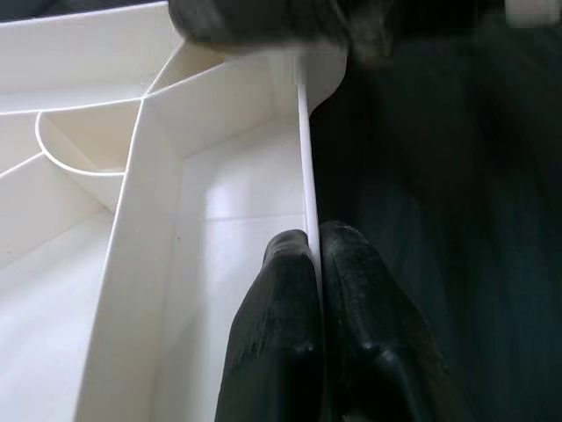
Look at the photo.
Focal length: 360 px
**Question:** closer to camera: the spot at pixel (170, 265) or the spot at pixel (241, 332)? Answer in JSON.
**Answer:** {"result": "spot at pixel (241, 332)"}

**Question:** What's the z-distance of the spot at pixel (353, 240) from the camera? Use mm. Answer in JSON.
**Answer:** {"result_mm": 77}

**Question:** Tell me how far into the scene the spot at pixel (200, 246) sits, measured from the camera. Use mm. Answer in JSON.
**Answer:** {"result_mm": 142}

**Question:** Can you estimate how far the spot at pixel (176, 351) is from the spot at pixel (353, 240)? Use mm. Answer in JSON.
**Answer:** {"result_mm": 78}

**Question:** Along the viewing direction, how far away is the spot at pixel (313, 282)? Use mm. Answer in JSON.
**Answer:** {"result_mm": 67}

